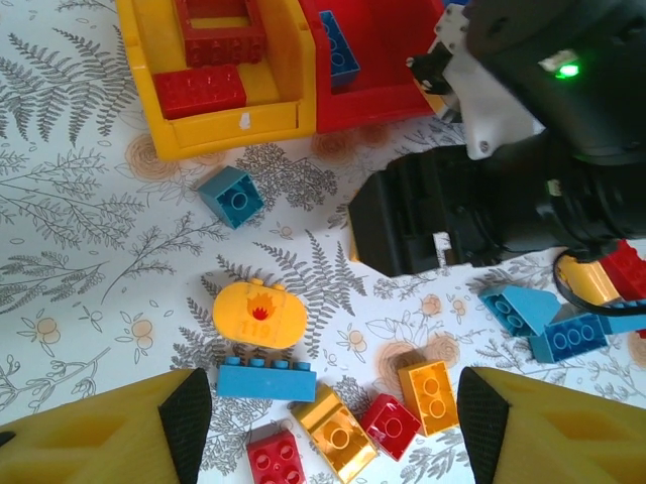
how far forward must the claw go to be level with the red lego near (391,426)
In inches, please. 4.9 inches from the fingertips.
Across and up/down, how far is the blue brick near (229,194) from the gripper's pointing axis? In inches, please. Shift 2.9 inches left and 0.8 inches down.
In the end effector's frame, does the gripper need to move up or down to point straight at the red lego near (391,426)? It's down in the gripper's frame.
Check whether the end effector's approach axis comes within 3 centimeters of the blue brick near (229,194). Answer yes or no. no
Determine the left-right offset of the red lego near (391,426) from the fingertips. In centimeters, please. About 4.4 centimeters right, I think.
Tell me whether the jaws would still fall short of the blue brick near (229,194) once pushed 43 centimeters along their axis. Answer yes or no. no
